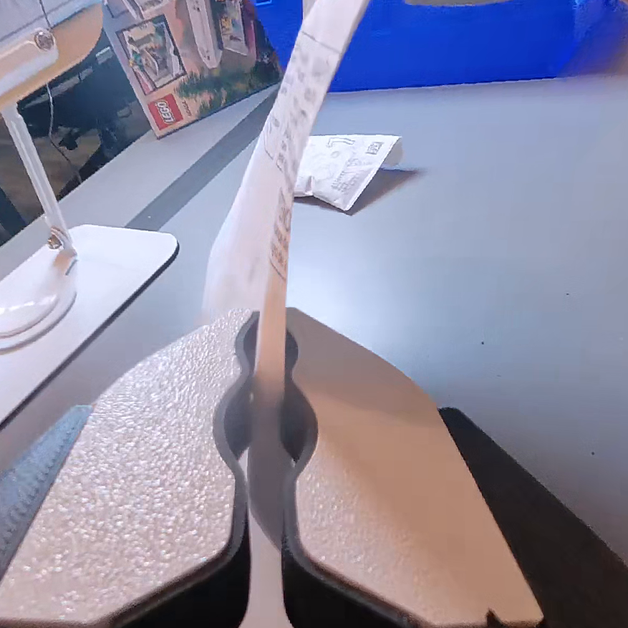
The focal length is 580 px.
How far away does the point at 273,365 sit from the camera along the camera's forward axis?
107 millimetres

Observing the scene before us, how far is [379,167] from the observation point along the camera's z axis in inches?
16.65

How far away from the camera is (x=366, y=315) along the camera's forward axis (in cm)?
33.0

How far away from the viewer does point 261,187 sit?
141mm

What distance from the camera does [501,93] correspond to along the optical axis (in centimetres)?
48.4

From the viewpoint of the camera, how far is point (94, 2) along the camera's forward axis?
15.48 inches
